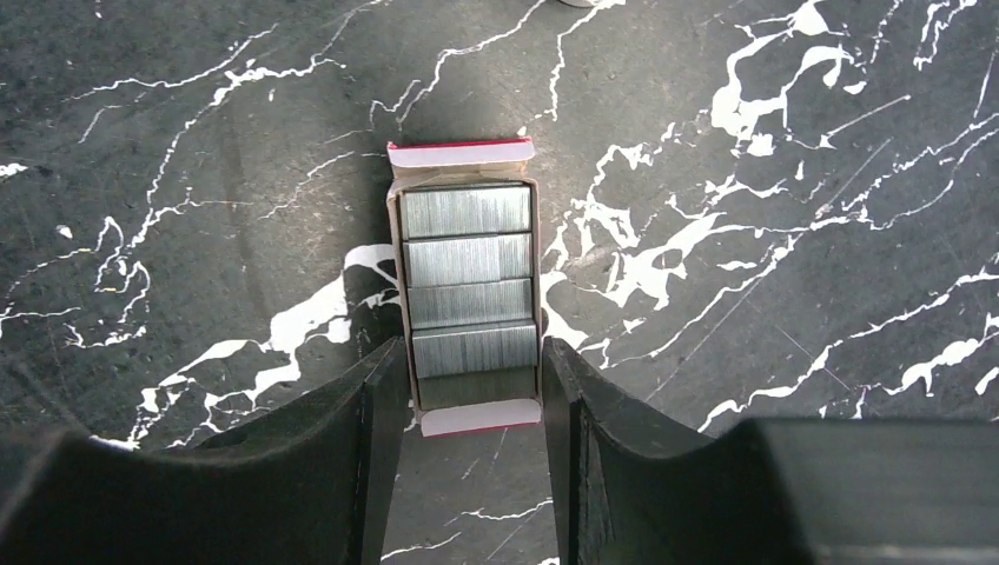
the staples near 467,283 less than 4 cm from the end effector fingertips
Yes.
